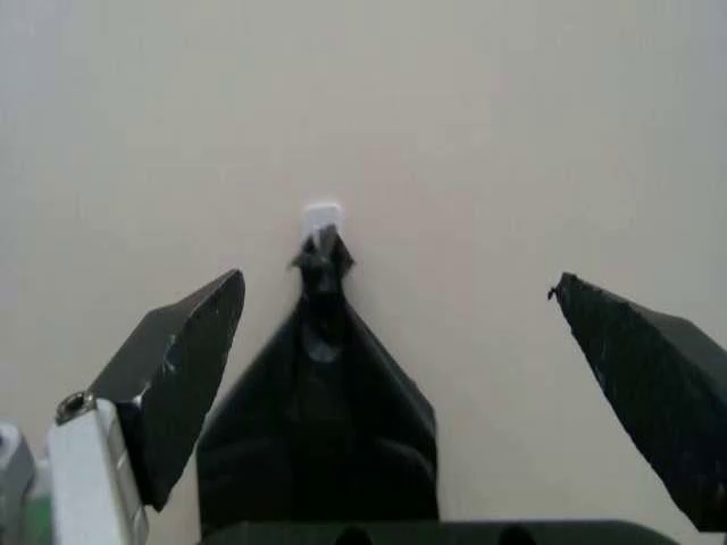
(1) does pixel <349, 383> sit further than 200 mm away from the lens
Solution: yes
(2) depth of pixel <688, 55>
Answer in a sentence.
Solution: In this image, the depth of pixel <688, 55> is roughly 419 mm.
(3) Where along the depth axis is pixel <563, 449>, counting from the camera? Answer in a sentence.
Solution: The estimated depth of pixel <563, 449> from the camera is 417 mm.
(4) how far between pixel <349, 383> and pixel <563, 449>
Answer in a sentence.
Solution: The estimated distance from pixel <563, 449> to pixel <349, 383> is 252 mm.
